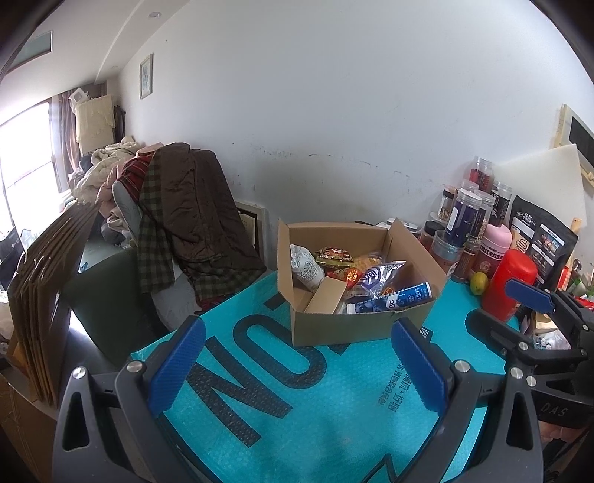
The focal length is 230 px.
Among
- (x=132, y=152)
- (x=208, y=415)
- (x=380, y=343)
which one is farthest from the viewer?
(x=132, y=152)

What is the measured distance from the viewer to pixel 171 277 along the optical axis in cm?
71.0

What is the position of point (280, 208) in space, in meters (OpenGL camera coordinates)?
(-0.069, 0.184, -0.964)

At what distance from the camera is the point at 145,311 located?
855 millimetres

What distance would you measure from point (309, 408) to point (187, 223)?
707 mm

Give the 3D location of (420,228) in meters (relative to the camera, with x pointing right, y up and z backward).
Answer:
(0.391, 0.073, -0.643)

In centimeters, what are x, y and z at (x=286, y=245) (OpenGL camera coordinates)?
(-1.8, 1.0, -40.6)

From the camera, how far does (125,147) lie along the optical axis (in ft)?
4.892

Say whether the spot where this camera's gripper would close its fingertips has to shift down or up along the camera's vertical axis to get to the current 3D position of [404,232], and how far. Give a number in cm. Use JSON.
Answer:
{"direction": "up", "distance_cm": 7.4}

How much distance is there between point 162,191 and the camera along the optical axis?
2.125ft

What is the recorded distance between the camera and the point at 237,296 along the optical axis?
422mm

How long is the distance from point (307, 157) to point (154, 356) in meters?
0.806

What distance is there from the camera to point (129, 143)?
154.8 centimetres

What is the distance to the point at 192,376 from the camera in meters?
0.271

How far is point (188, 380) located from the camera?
264 millimetres

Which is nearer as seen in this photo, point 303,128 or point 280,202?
point 303,128

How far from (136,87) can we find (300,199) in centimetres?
205.8

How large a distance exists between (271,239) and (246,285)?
29.2 cm

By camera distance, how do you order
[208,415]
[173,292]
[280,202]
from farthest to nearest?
[280,202]
[173,292]
[208,415]

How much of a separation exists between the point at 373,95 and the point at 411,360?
708 mm

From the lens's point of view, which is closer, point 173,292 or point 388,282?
point 388,282

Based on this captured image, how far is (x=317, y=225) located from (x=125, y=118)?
268.9 centimetres

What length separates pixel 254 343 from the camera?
1.123 ft

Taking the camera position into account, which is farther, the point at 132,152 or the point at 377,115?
the point at 132,152

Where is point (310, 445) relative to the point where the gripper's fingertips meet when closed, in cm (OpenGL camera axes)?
(1.8, -20.8, -7.8)

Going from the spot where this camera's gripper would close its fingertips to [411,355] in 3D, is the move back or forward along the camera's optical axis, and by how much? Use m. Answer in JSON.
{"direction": "back", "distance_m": 0.047}

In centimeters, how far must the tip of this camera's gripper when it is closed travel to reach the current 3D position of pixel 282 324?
26.6
